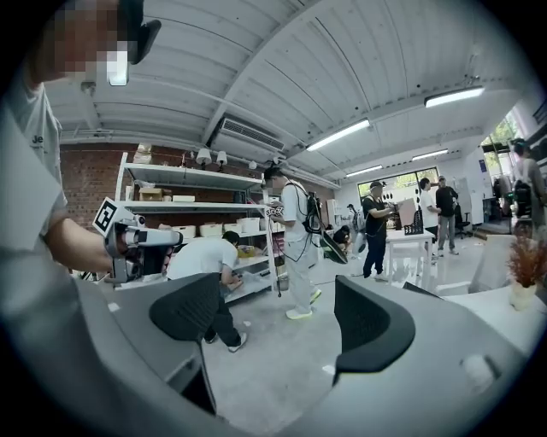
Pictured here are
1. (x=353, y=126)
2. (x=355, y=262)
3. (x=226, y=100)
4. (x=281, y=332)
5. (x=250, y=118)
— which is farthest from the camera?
(x=355, y=262)

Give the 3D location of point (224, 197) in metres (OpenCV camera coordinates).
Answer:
(-0.929, -0.315, 2.309)

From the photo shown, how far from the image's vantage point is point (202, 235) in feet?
4.978

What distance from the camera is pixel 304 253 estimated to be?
120.6 centimetres

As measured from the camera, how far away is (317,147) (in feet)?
7.398

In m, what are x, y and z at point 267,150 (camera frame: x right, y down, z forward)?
(-0.125, -1.298, 2.461)

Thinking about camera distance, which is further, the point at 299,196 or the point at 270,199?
the point at 270,199

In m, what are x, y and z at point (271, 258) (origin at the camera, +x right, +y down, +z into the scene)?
(-0.044, 0.701, 1.992)

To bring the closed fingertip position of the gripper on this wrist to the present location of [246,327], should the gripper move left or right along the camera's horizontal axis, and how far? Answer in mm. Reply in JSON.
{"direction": "left", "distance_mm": 294}

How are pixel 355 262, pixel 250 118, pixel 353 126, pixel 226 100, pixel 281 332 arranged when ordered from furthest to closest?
pixel 355 262 > pixel 250 118 > pixel 353 126 > pixel 226 100 > pixel 281 332

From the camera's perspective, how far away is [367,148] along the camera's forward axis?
2854 mm

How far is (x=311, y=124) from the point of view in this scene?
211.7 centimetres

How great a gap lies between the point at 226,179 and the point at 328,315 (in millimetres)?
2277

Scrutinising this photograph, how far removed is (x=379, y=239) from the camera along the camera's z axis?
5.222 ft

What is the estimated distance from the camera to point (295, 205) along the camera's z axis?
1.157 m

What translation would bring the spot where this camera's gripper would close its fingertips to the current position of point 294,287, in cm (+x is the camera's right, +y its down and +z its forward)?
(22.1, 71.4, 113.4)

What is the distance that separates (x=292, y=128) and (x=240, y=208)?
185.1cm

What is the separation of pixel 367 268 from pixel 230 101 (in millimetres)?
3161

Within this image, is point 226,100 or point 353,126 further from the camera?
point 353,126

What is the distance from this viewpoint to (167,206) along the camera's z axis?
3.961ft

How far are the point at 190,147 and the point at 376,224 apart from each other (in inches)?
129.39

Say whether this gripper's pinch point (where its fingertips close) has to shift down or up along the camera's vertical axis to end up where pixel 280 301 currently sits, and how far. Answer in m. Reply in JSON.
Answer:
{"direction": "down", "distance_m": 1.196}

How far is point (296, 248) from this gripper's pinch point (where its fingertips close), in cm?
114.3

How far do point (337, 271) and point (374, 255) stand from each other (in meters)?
0.978

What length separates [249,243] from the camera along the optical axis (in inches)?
99.88

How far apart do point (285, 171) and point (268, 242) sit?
212.5 cm

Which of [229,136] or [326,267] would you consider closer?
[229,136]
